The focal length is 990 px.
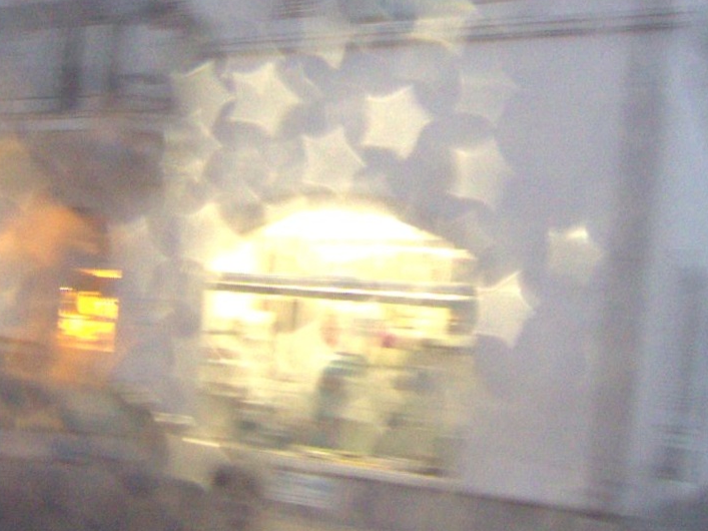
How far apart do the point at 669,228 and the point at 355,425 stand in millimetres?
3780

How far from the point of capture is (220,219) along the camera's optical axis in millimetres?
10512

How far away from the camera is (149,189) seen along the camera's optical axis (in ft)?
35.8

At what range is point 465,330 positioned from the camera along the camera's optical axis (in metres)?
10.6

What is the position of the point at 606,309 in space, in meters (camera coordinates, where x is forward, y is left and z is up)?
(8.69, -2.19, -0.38)

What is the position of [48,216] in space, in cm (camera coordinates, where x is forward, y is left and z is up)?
(1155, 354, 53)

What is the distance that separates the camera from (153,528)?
5.77 meters

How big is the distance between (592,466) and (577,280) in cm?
158

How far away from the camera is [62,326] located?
39.1 feet

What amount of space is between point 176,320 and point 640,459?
498cm

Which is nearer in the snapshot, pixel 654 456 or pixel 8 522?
pixel 8 522

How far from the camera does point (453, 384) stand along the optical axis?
35.0 feet

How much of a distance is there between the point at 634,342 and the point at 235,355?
4.44m

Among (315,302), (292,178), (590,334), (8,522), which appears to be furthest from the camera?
(315,302)

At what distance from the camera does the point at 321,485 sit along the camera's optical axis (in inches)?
372

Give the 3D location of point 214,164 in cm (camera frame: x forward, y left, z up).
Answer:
(1065, 147, 101)

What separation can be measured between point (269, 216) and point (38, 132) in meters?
2.72

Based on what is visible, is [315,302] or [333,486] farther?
[315,302]

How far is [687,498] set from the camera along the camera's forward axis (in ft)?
37.7

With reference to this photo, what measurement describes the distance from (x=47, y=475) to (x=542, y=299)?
518cm

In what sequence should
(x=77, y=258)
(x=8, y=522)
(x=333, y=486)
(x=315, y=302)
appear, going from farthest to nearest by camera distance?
(x=77, y=258) → (x=315, y=302) → (x=333, y=486) → (x=8, y=522)

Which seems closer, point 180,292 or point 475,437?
point 475,437

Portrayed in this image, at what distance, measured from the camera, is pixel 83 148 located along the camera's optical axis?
11.4 m
